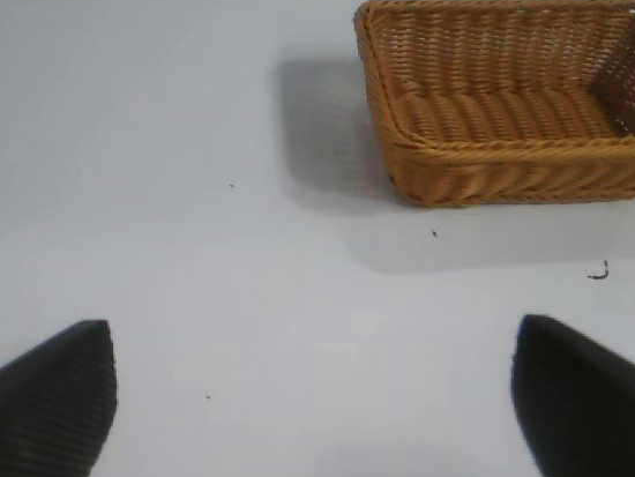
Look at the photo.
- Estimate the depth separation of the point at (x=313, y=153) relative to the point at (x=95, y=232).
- 6.7 centimetres
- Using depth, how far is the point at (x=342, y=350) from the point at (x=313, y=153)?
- 17.7 centimetres
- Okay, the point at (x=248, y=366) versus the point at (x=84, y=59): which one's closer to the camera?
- the point at (x=248, y=366)
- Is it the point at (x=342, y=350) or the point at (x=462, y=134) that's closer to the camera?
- the point at (x=342, y=350)
